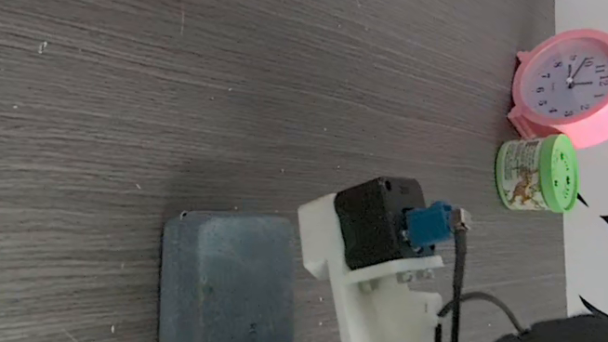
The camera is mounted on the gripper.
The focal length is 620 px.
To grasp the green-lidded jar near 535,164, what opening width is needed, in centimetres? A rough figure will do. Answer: 7 cm
